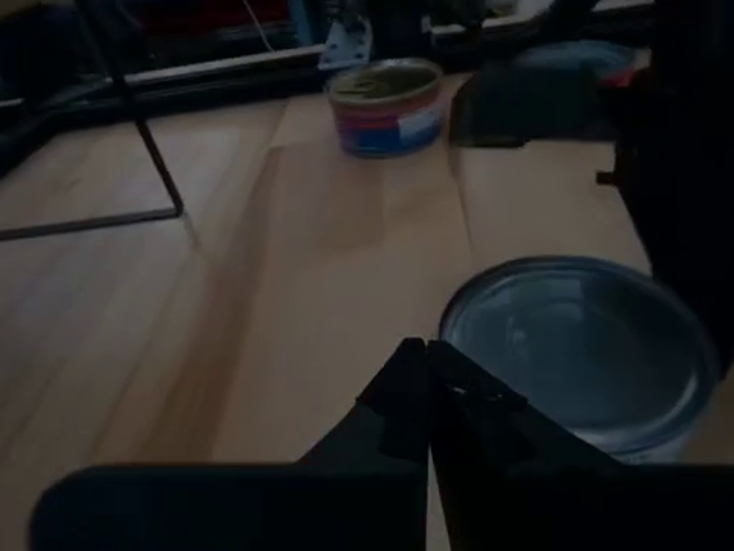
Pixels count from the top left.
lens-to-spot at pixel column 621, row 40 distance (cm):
45
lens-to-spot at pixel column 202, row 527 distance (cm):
4
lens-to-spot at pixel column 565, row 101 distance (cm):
13
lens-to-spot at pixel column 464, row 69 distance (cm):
47
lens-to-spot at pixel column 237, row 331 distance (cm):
24
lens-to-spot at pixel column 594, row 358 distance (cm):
17
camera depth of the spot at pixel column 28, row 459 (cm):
20
